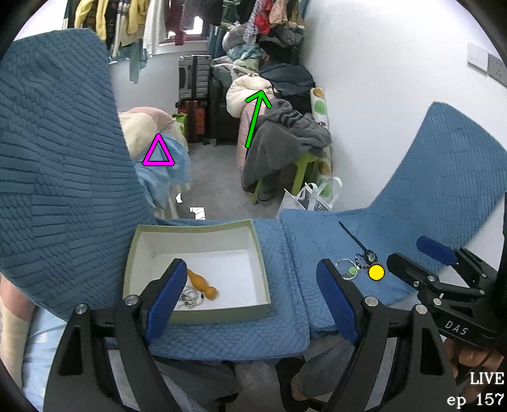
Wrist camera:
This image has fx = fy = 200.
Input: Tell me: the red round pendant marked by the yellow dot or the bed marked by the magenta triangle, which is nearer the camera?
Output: the red round pendant
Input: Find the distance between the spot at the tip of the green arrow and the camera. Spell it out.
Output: one hundred six centimetres
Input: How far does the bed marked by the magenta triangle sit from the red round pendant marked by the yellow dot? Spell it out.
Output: seventy-six centimetres
